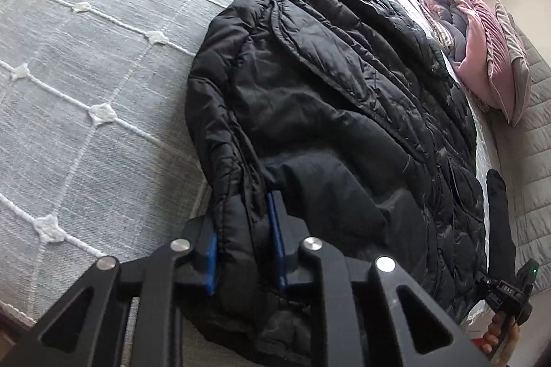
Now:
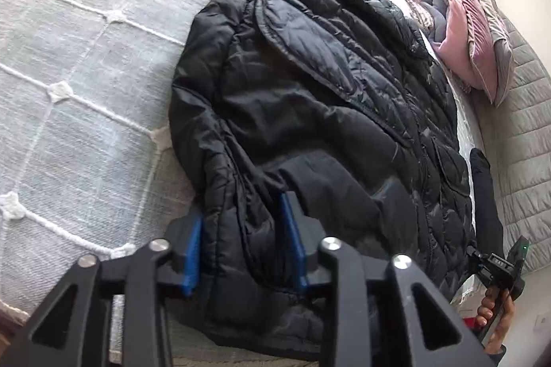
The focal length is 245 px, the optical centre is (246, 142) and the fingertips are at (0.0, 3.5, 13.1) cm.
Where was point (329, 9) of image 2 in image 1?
[348, 21]
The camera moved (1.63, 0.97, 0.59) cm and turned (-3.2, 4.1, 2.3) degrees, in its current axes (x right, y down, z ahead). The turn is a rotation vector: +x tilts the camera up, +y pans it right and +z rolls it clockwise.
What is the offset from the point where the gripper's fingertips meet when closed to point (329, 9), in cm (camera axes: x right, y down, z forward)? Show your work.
In image 1: (348, 21)
Lens distortion: too large to triangulate
Depth ≈ 23.2 cm
Right of the camera ≈ 9.2 cm
Down from the camera ≈ -14.8 cm
Offset = (right, down, depth) − fingertips = (9.2, -14.8, 23.2) − (0.0, 3.5, 13.1) = (9.2, -18.3, 10.1) cm
Between the fingers? no
